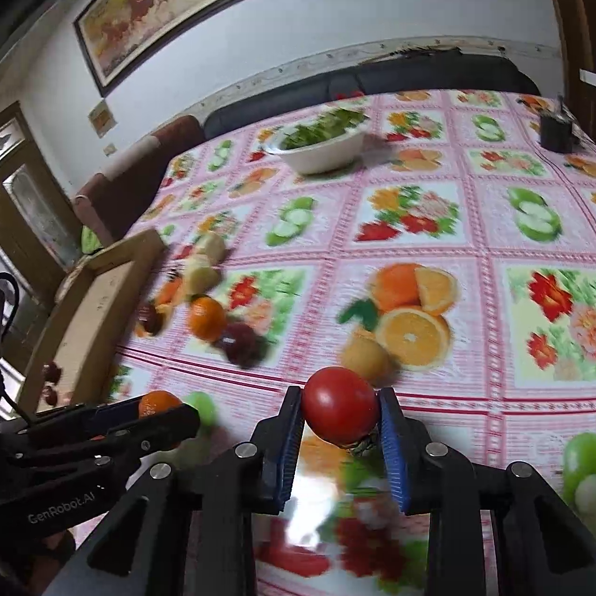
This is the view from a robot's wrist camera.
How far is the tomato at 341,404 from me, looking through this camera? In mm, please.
It's roughly 103 millimetres from the lens.
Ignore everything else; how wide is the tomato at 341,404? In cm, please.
roughly 3.2 centimetres
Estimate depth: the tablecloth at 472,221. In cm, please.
Its depth is about 22.7 centimetres.
